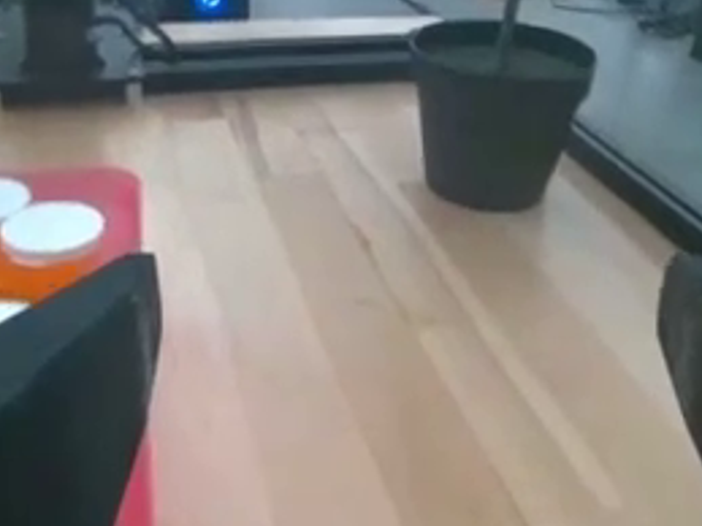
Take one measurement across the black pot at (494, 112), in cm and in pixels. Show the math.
Physical size ≈ 9.4 cm
Edge pixels: (421, 116), (573, 116)
Size in the image = 573 - 421 = 152 px
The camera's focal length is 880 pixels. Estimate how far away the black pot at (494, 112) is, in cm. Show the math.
Depth = focal length * physical size / size in the image = 880 * 9.4 / 152 = 54.4 cm
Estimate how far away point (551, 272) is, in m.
0.516
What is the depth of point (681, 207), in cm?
55.6
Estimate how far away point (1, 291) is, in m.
0.385
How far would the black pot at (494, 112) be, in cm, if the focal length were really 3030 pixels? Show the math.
Depth = focal length * physical size / size in the image = 3030 * 9.4 / 152 = 187.4 cm
